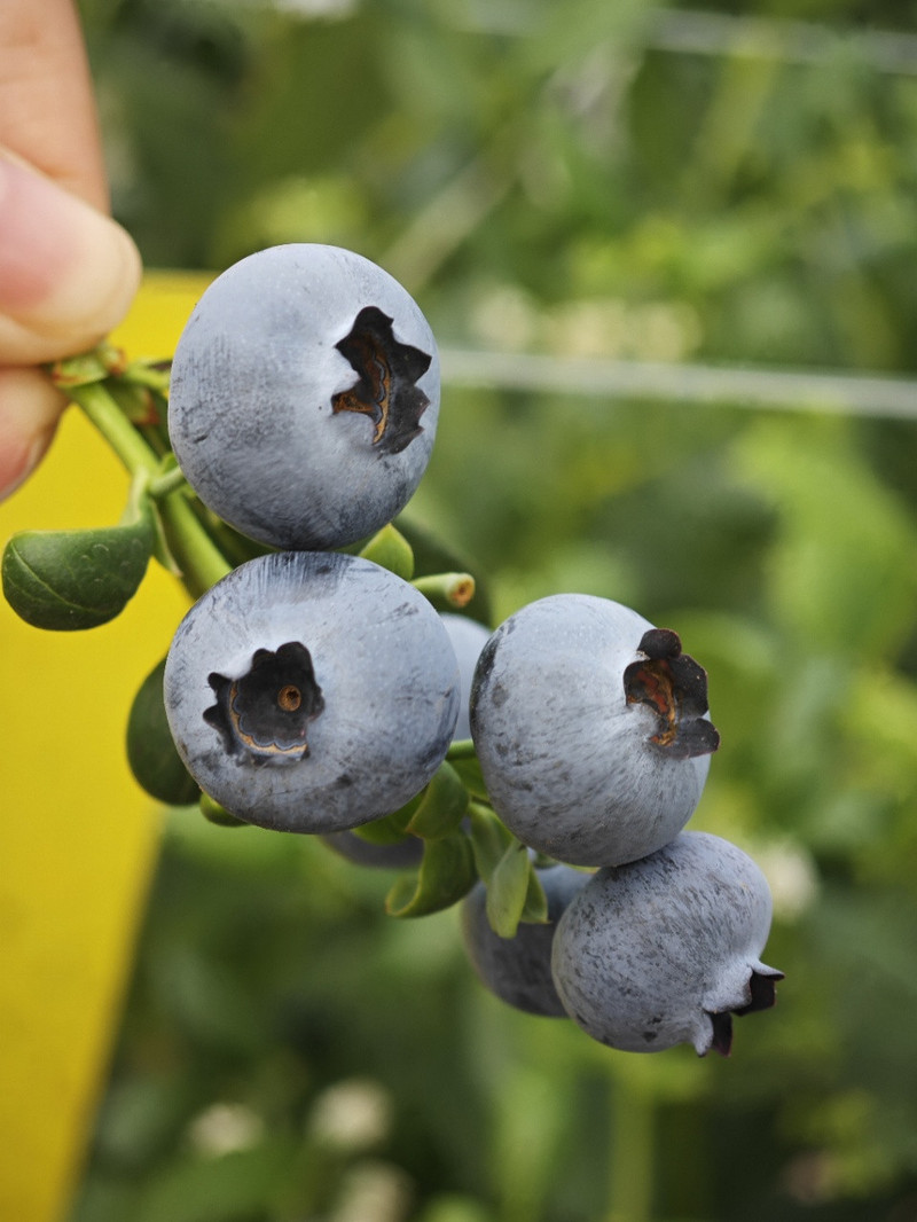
If you measured straight from the blueberry cluster @ 426,680 to the green stem @ 171,504 with a ruler, what would you get? Reply in plain English.

The distance of the blueberry cluster @ 426,680 from the green stem @ 171,504 is about 2.6 cm.

please estimate depth for the green leaf @ 157,746
Reply in plain English.

In camera coordinates, the green leaf @ 157,746 has a depth of 12.4 cm.

How far away from the viewer does the green stem @ 171,504 sit? Reply in plain English.

From the look of it, the green stem @ 171,504 is 12.3 cm from the camera.

Estimate, in the real 3D scene, the distance from the blueberry @ 306,397 to the dark brown calyx @ 384,381. Reply in plain English.

The blueberry @ 306,397 and the dark brown calyx @ 384,381 sit about 0.5 cm from each other.

Quick one: depth of the blueberry @ 306,397? Reply in plain English.

Seen from the camera, the blueberry @ 306,397 lies at a depth of 10.7 cm.

Tell me if the blueberry cluster @ 426,680 is beyond 5 cm from the camera. Reply YES or NO.

YES.

What's the depth of the dark brown calyx @ 384,381 in this frame? Reply in plain English.

The range from the camera to the dark brown calyx @ 384,381 is 11.0 cm.

Tell me if the surface at 267,655 is nearer to the camera than 25 cm. Reply YES or NO.

YES.

